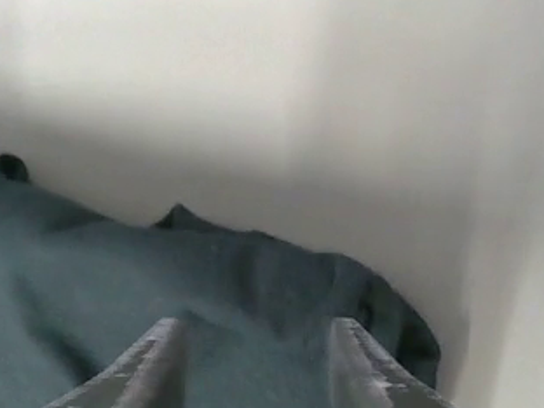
From the viewpoint of this photo, point (11, 161) is 29.9 cm away.
The distance between the lens and point (326, 180) is 21.0 cm.
Between point (375, 39) and point (60, 238), the one lying at greater depth is point (60, 238).
In camera coordinates, point (133, 297) has a depth of 21.3 cm.
The depth of point (67, 86) is 27.5 cm.
The camera sees point (299, 335) at a depth of 18.8 cm.
